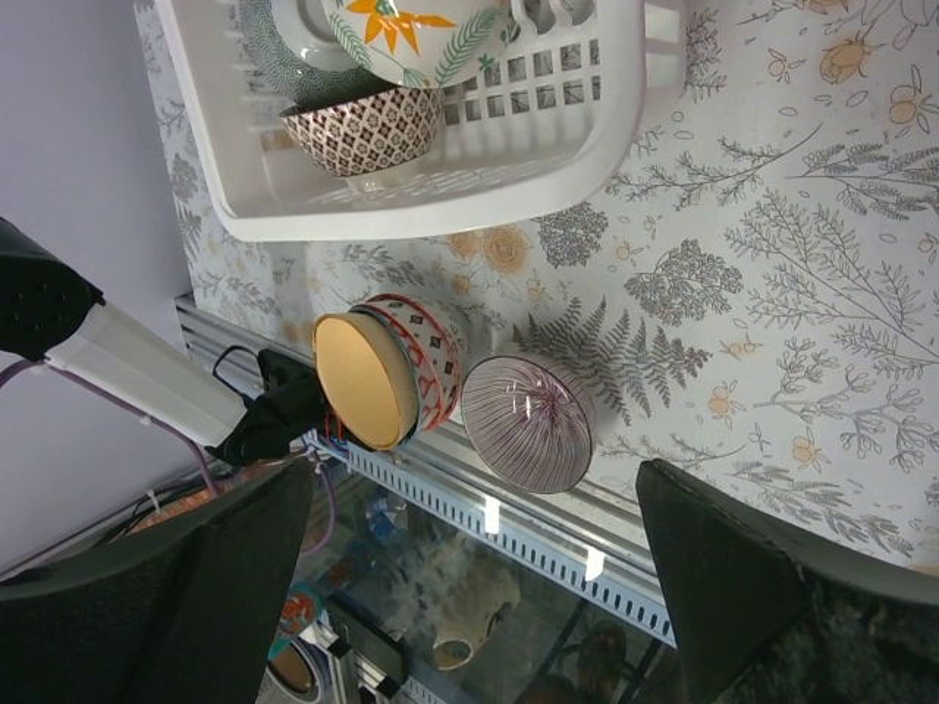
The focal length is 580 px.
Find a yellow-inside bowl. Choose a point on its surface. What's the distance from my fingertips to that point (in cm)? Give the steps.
Where the fingertips would meet: pixel (471, 431), depth: about 14.9 cm
Yellow-inside bowl: pixel (363, 367), depth: about 43.0 cm
Forward = object depth - fingertip depth = 43.0 - 14.9 = 28.1 cm
Right of the fingertips: about -8.3 cm
Down from the fingertips: about -1.3 cm
Total distance = sqrt(forward^2 + right^2 + down^2) = sqrt(28.1^2 + (-8.3)^2 + (-1.3)^2) = 29.3 cm
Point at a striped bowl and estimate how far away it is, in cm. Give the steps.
Position in the image: (525, 409)
Opposite edges: (528, 358), (528, 490)
Size in pixels = 490 - 358 = 132 px
Actual size: about 10.4 cm
Depth = focal length * actual size / size in pixels = 580 * 10.4 / 132 = 45.7 cm
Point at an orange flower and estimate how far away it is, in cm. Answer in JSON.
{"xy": [396, 25], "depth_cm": 30.1}
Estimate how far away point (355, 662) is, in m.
0.90
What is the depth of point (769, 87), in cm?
30.6
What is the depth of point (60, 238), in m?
0.69
